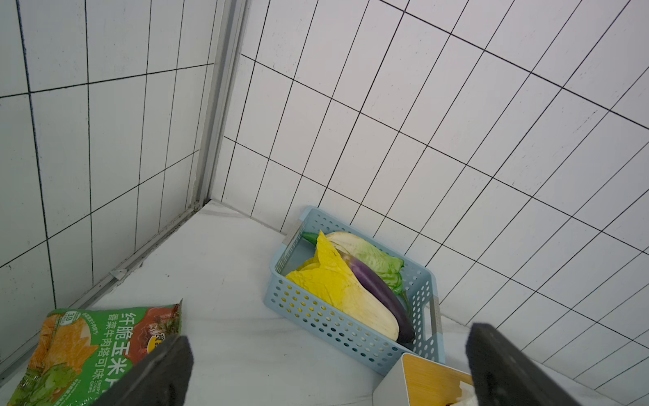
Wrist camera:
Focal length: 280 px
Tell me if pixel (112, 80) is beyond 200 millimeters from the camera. yep
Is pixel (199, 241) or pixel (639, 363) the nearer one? pixel (199, 241)
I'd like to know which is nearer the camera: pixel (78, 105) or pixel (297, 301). pixel (78, 105)
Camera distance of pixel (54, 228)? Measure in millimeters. ~309 millimeters
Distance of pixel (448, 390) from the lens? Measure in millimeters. ~382 millimeters
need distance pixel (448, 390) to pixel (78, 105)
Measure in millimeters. ~538 millimeters
